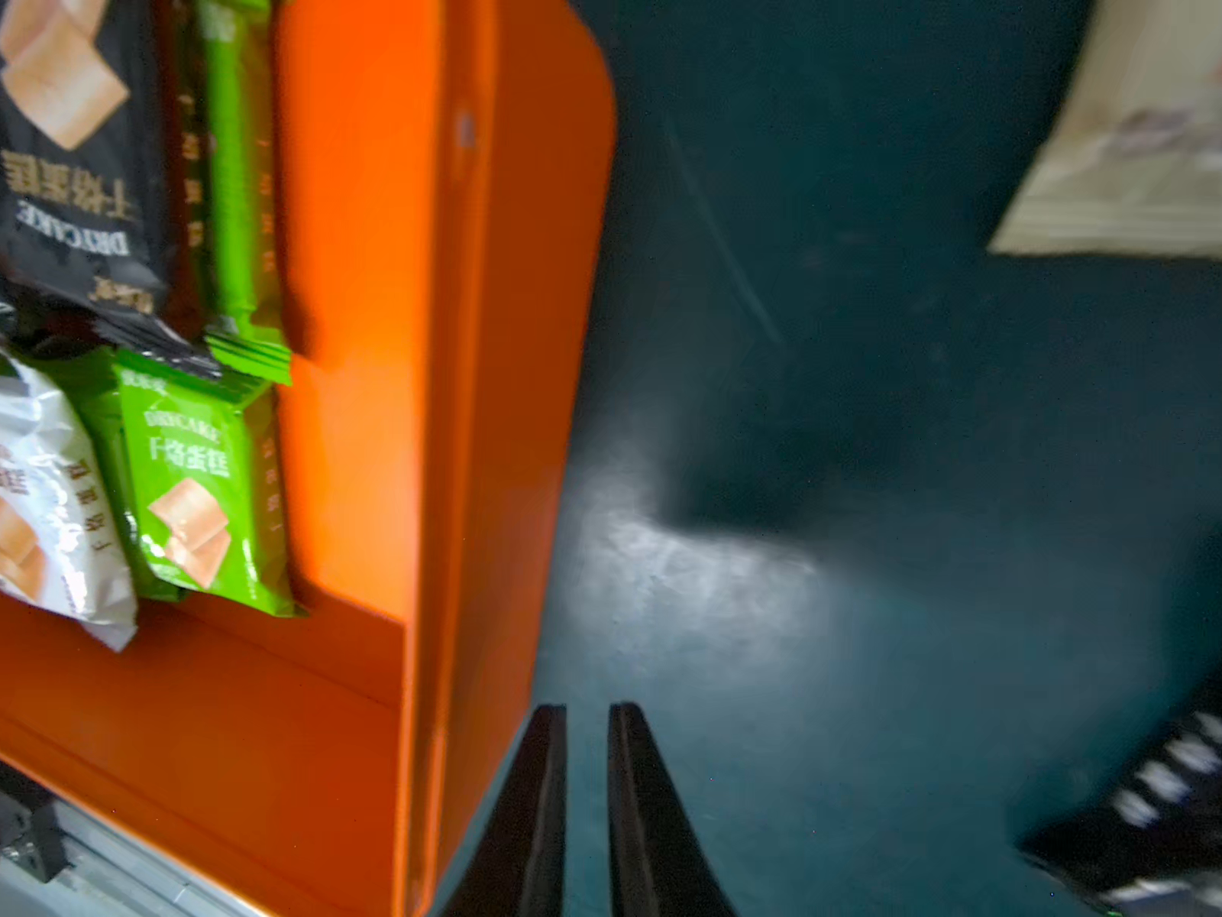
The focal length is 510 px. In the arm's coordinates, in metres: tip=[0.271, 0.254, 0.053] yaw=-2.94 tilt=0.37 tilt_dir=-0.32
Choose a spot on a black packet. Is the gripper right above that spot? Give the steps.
Black packet: pixel (63, 81)
Where the gripper would land: (639, 612)
Error right in the image: about -0.115 m
Error up in the image: about 0.112 m
Image right, in the arm's axes = (cos(yaw), sin(yaw)) = (cos(-2.94), sin(-2.94)) = (-0.980, -0.200)
Image up, in the arm's axes = (-sin(yaw), cos(yaw)) = (0.200, -0.980)
Move = error right * image right + error up * image up = -0.115 * (-0.980, -0.200) + 0.112 * (0.200, -0.980) = (0.135, -0.087) m
Goal = tip + move = (0.271, 0.254) + (0.135, -0.087) = (0.406, 0.167) m
Length of the move = sqrt(0.135^2 + (-0.087)^2) = 0.161 m
Lined up (within 0.02 m)? 0.161 >= 0.02, so no
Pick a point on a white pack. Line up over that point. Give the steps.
White pack: pixel (12, 437)
Where the gripper would land: (639, 612)
Error right in the image: about -0.162 m
Error up in the image: about 0.040 m
Image right, in the arm's axes = (cos(yaw), sin(yaw)) = (cos(-2.94), sin(-2.94)) = (-0.980, -0.200)
Image up, in the arm's axes = (-sin(yaw), cos(yaw)) = (0.200, -0.980)
Move = error right * image right + error up * image up = -0.162 * (-0.980, -0.200) + 0.040 * (0.200, -0.980) = (0.167, -0.007) m
Goal = tip + move = (0.271, 0.254) + (0.167, -0.007) = (0.438, 0.247) m
Length of the move = sqrt(0.167^2 + (-0.007)^2) = 0.167 m
Lined up before the move (within 0.02 m)? 0.167 >= 0.02, so no
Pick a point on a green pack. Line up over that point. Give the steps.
Green pack: pixel (200, 428)
Where the gripper would land: (639, 612)
Error right in the image: about -0.118 m
Error up in the image: about 0.041 m
Image right, in the arm's axes = (cos(yaw), sin(yaw)) = (cos(-2.94), sin(-2.94)) = (-0.980, -0.200)
Image up, in the arm's axes = (-sin(yaw), cos(yaw)) = (0.200, -0.980)
Move = error right * image right + error up * image up = -0.118 * (-0.980, -0.200) + 0.041 * (0.200, -0.980) = (0.124, -0.017) m
Goal = tip + move = (0.271, 0.254) + (0.124, -0.017) = (0.395, 0.237) m
Length of the move = sqrt(0.124^2 + (-0.017)^2) = 0.125 m
Lined up before the move (within 0.02 m)? 0.125 >= 0.02, so no
